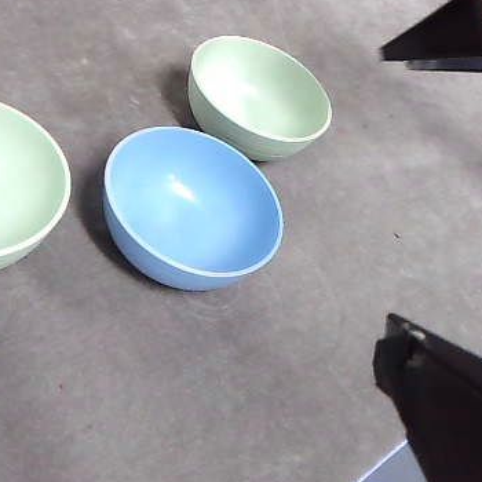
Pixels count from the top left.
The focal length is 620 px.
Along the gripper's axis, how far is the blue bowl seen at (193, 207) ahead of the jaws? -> Measured along the approach axis, the fingertips are short of the blue bowl seen at (193, 207) by 36.2 centimeters.
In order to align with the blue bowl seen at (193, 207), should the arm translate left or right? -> Relative to my fingers, the blue bowl seen at (193, 207) is on my right.
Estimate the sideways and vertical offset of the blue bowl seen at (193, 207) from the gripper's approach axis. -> The alignment correction needed for the blue bowl seen at (193, 207) in the gripper frame is 1.8 centimeters right and 10.2 centimeters down.
